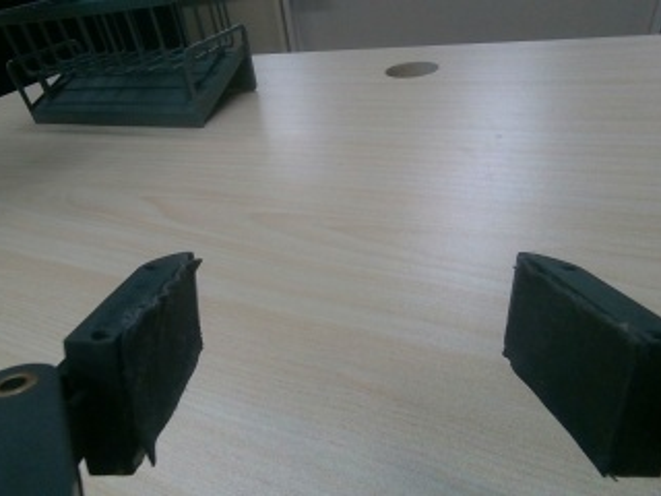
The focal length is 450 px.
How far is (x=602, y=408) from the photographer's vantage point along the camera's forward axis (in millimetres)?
73

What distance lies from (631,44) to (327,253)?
14.65 inches

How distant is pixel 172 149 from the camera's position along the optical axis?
13.56 inches

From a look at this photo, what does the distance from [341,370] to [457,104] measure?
0.26 meters

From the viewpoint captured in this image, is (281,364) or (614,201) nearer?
(281,364)

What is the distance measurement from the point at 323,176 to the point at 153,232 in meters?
0.11

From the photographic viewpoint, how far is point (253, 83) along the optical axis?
433 mm

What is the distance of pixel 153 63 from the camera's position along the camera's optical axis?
0.42m

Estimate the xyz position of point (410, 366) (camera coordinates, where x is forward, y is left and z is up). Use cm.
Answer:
(16.3, -2.8, -4.3)

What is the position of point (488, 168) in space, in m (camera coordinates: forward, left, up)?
(0.265, -0.092, 0.046)

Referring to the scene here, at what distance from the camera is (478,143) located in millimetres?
292

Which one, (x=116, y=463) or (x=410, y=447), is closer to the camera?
(x=116, y=463)

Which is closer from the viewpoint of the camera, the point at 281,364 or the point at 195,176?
the point at 281,364

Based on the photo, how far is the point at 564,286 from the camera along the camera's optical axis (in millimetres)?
83

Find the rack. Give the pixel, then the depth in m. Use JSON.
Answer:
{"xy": [133, 73], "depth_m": 0.430}

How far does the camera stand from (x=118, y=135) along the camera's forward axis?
38.3cm

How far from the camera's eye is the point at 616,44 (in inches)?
16.14

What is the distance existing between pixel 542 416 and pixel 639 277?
0.269ft
